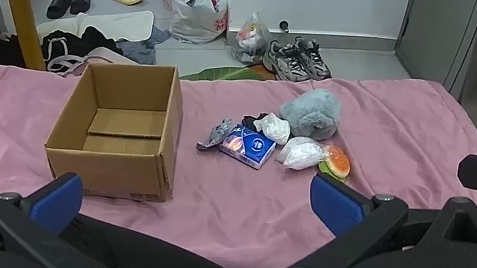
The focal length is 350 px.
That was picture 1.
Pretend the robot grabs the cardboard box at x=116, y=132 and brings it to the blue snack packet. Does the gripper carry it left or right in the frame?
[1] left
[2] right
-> [2] right
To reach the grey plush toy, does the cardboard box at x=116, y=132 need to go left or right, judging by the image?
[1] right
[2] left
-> [1] right
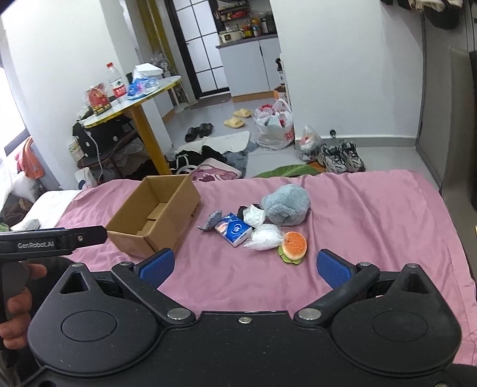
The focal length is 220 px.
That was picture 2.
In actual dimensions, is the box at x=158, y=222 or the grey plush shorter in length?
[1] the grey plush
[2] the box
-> [1] the grey plush
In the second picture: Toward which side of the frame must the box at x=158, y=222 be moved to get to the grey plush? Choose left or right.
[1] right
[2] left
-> [1] right
